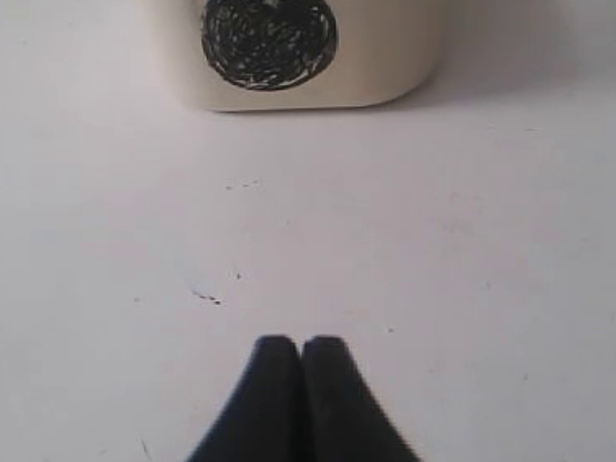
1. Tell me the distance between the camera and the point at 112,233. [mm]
~370 mm
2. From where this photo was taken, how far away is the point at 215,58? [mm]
~399 mm
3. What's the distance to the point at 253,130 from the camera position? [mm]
~420 mm
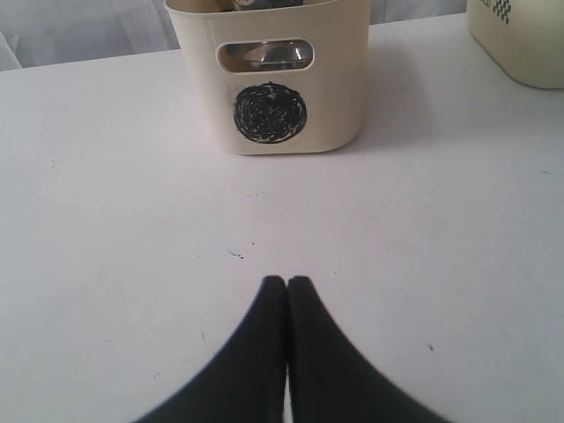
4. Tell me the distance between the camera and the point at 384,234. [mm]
~332 mm
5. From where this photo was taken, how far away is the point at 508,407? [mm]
~225 mm
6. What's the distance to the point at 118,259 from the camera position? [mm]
~344 mm
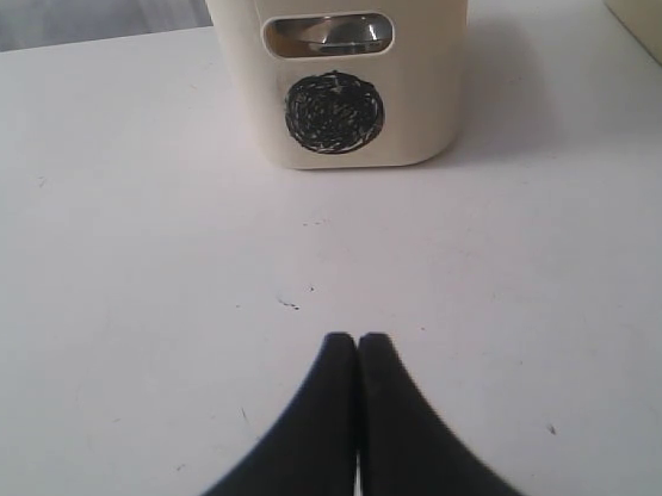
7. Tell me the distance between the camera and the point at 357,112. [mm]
~385 mm
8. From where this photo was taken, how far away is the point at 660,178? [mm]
~377 mm
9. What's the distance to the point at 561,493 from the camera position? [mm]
~237 mm
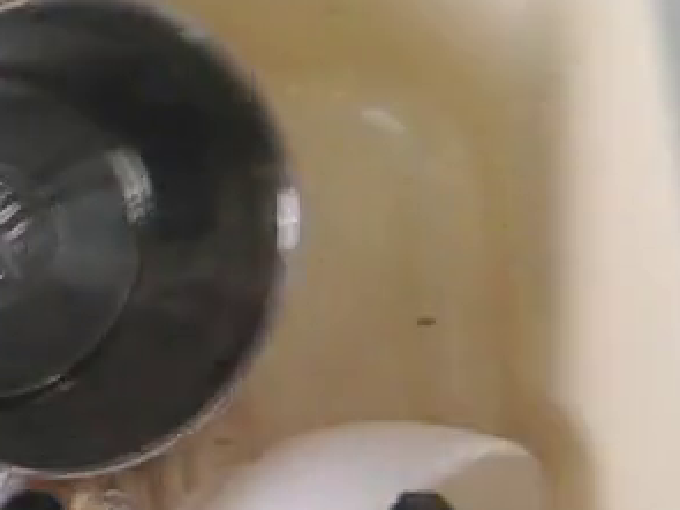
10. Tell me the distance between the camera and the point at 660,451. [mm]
~205 mm
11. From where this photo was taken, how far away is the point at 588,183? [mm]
~245 mm
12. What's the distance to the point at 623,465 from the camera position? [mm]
~222 mm
